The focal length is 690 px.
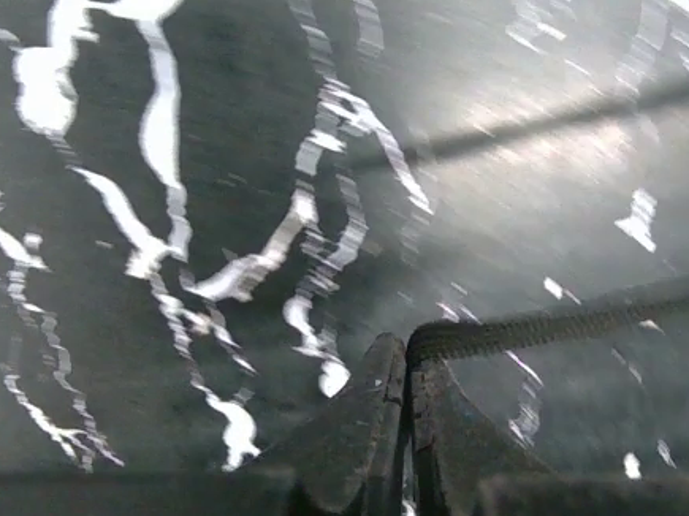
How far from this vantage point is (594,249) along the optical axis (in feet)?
0.63

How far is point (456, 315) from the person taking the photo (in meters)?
0.20

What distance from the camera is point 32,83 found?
17.3cm

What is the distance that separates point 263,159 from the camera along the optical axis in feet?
0.59

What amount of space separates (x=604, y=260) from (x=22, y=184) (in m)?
0.16

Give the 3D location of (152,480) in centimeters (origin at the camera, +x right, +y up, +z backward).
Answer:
(-0.9, -1.1, -3.5)

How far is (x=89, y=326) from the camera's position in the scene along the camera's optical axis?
200mm

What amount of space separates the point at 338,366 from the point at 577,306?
2.91 inches

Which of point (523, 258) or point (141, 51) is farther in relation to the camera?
point (523, 258)

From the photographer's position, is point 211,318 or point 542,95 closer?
point 542,95

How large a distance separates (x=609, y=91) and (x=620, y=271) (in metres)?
0.05

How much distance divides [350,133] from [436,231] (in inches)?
1.42

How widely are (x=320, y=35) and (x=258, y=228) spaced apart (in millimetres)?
53

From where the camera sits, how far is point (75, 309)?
0.649ft

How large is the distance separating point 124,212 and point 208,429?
72 millimetres

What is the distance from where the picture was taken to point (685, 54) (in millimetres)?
170

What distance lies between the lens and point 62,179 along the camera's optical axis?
183 mm

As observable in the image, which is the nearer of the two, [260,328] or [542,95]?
[542,95]

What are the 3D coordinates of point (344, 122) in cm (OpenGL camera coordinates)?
(0.1, 3.5, -17.7)

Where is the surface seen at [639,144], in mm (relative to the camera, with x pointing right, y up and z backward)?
(80, 31, -179)

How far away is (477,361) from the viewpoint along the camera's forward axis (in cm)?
20.6
